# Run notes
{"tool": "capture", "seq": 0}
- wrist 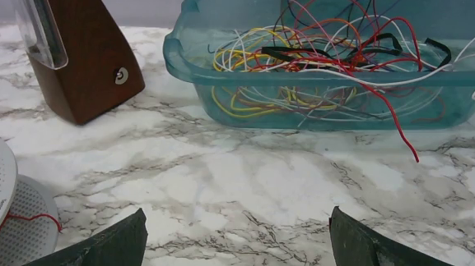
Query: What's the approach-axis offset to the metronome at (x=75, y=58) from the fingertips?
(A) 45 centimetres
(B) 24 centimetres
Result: (B) 24 centimetres
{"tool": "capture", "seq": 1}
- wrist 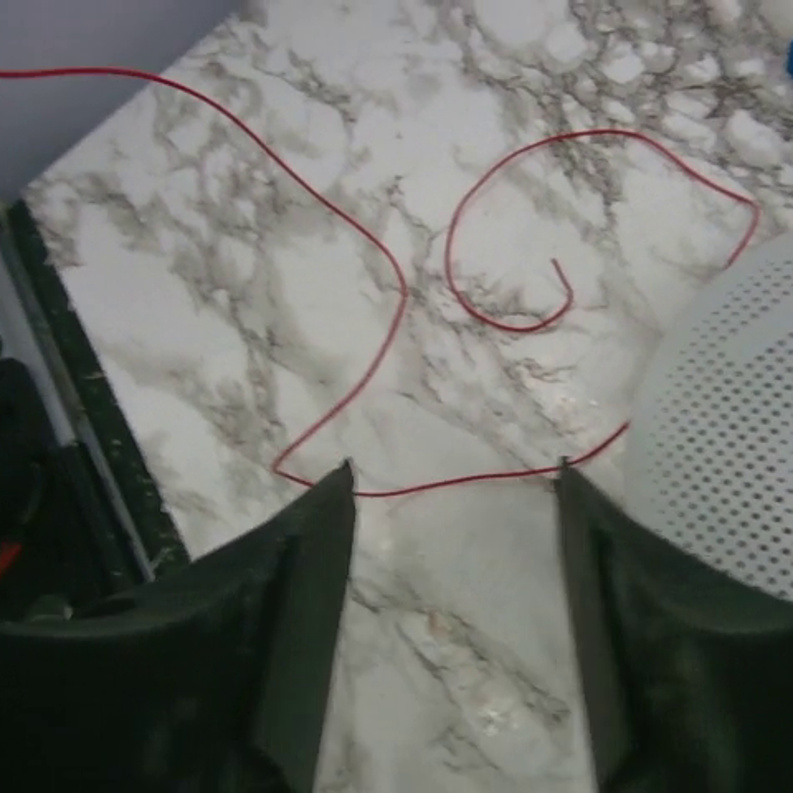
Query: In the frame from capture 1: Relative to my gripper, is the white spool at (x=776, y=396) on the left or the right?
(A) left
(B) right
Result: (B) right
